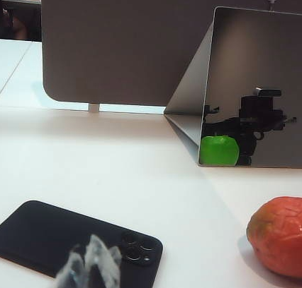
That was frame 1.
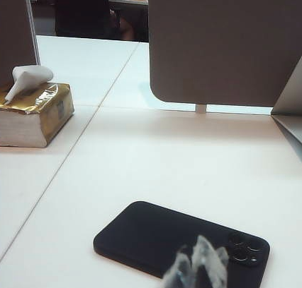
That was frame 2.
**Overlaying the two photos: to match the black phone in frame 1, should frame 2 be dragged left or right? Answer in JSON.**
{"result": "left"}

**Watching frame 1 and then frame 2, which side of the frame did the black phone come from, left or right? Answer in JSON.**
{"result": "left"}

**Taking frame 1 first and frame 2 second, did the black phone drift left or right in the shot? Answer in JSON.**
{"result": "right"}

